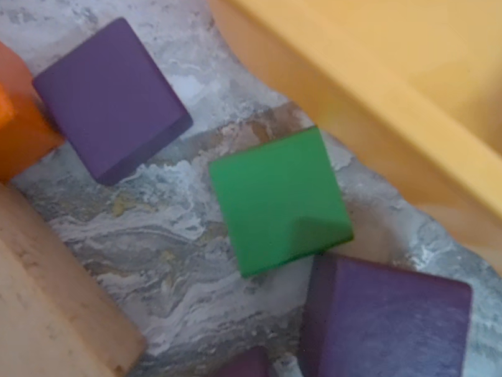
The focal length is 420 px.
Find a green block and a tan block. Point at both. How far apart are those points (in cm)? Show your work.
Green block: at (278, 197), depth ≈ 10.6 cm
Tan block: at (26, 345), depth ≈ 8.9 cm
Offset across the image ≈ 6.2 cm
Depth offset = 10.6 - 8.9 = 1.7 cm
Total distance = √(offset across the image² + depth offset²) = √(6.2² + 1.7²) = 6.4 cm
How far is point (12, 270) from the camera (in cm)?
9.0
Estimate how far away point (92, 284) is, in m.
0.113
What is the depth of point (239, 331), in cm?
11.8
